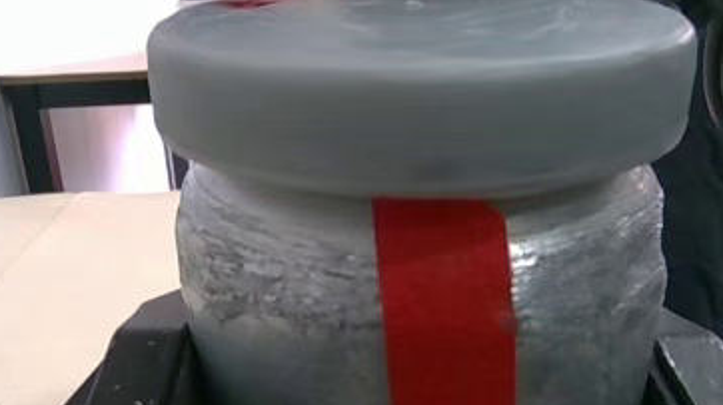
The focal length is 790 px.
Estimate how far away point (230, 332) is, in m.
0.069
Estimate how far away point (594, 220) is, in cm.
6.3
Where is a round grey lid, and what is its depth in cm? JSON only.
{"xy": [440, 90], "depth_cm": 5.8}
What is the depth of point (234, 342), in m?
0.069
